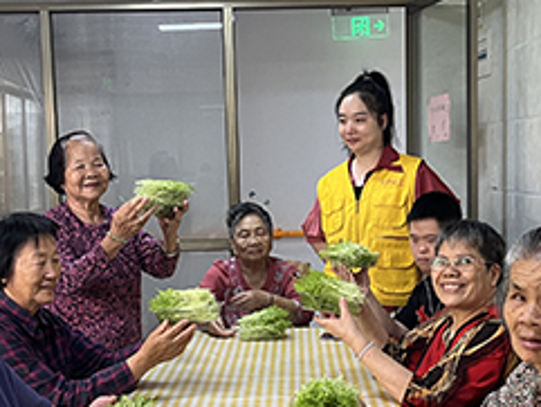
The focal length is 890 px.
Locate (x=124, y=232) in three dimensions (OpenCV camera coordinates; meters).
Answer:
(-0.57, 0.12, 3.49)

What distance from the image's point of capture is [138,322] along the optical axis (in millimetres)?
3848

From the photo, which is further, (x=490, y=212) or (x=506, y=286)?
(x=490, y=212)

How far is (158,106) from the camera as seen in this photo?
556cm

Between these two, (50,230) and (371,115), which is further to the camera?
(371,115)

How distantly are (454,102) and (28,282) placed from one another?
2.99 metres

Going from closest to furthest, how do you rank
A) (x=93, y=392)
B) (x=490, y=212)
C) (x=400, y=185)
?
(x=93, y=392)
(x=400, y=185)
(x=490, y=212)

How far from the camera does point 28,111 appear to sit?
18.0 feet

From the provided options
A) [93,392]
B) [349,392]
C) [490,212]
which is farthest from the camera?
[490,212]

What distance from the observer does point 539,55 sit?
4055mm

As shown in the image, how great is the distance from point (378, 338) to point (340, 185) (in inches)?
52.0

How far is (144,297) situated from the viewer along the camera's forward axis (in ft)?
18.2

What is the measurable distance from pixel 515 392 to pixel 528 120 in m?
2.51

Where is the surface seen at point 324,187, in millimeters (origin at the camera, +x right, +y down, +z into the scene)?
(268, -74, 4410)

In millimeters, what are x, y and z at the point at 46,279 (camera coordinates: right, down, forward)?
(-647, 223, 2581)

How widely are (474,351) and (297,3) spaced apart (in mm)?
3489

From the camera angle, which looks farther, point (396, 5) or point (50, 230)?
point (396, 5)

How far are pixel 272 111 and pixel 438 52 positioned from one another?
119 centimetres

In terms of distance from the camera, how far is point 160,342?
2.57 meters

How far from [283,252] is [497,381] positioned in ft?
12.3

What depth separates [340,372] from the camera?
9.29ft

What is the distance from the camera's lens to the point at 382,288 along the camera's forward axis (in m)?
4.19

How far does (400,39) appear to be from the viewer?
568 cm
